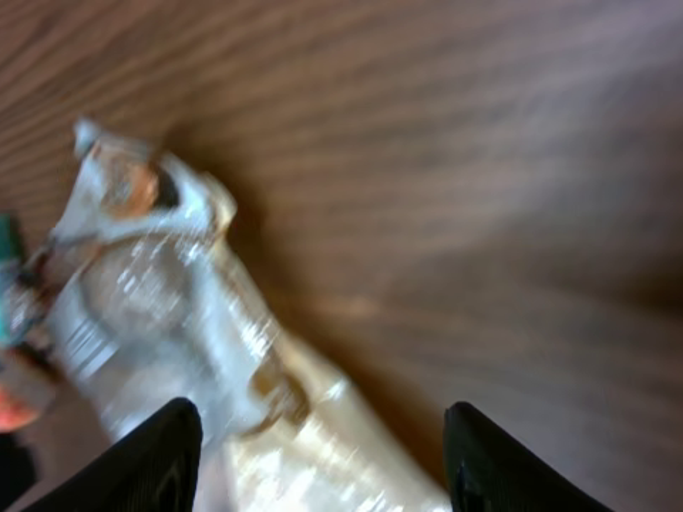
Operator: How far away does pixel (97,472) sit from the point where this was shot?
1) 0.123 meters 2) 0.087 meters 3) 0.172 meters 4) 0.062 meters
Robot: 4) 0.062 meters
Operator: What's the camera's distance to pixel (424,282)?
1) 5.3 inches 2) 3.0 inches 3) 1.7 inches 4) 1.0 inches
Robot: 1) 5.3 inches
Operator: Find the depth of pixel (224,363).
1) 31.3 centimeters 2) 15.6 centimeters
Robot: 2) 15.6 centimeters
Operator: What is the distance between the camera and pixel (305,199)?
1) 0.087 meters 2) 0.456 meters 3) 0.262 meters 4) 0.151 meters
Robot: 4) 0.151 meters
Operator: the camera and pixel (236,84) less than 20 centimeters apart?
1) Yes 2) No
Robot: 1) Yes
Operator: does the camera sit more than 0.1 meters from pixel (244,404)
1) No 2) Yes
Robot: 2) Yes
